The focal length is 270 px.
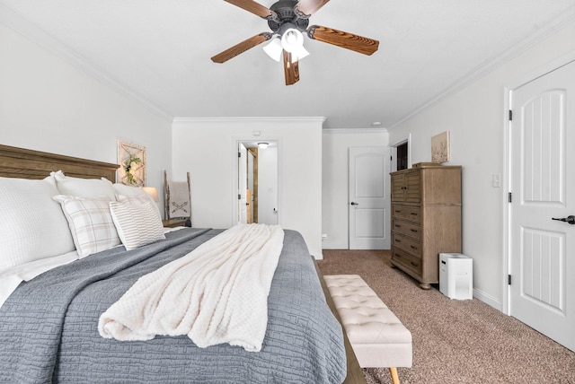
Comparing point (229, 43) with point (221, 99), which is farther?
point (221, 99)

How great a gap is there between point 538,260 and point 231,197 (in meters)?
3.89

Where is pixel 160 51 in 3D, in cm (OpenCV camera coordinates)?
(-116, -128, 241)

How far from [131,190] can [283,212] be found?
2.52 metres

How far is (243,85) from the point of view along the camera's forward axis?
3184mm

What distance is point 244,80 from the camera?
9.96 feet

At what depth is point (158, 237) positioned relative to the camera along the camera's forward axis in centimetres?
201

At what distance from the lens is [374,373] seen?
165 cm

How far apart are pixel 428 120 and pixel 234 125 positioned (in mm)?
3048

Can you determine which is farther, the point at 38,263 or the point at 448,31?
the point at 448,31

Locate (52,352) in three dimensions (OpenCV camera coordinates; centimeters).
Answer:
(-79, 54, 90)

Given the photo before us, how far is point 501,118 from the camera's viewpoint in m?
2.53

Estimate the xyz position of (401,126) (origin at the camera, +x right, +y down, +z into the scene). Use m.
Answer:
(2.03, -1.17, 4.75)

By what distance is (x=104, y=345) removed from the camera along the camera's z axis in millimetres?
911

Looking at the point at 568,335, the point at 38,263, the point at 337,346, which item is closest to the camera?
the point at 337,346

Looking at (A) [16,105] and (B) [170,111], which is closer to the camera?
(A) [16,105]

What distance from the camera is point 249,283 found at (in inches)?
39.3

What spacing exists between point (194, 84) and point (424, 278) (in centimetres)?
353

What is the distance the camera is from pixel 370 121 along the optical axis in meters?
4.73

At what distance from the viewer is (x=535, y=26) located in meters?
2.04

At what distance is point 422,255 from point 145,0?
11.5ft

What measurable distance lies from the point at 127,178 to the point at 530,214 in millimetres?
4167

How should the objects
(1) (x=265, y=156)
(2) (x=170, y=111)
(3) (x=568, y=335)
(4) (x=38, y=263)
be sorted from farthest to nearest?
(1) (x=265, y=156) → (2) (x=170, y=111) → (3) (x=568, y=335) → (4) (x=38, y=263)
